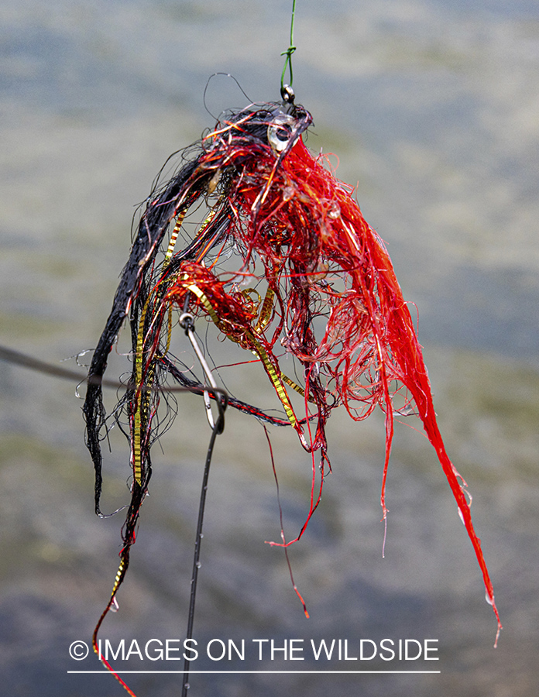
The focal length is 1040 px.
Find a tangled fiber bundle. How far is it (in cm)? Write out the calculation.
Pixel: (266, 300)
Edges: (204, 137), (498, 625)
Size in the image = √((498 - 204)² + (625 - 137)²) = 570 px
True size ≈ 16.0 cm
Depth = focal length · true size / size in the image = 1040 · 16.0 / 570 = 29.2 cm
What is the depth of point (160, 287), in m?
0.29
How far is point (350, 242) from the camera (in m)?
0.29
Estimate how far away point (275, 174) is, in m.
0.28
